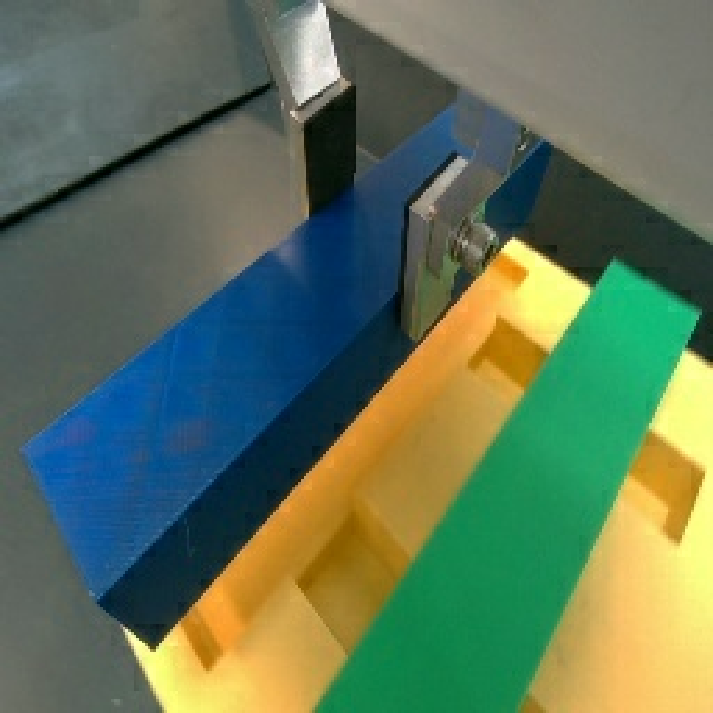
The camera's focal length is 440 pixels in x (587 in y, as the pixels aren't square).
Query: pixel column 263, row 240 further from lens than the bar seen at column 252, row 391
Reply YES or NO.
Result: YES
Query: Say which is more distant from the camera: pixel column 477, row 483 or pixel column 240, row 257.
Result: pixel column 240, row 257
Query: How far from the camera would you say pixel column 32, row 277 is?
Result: 0.304 m
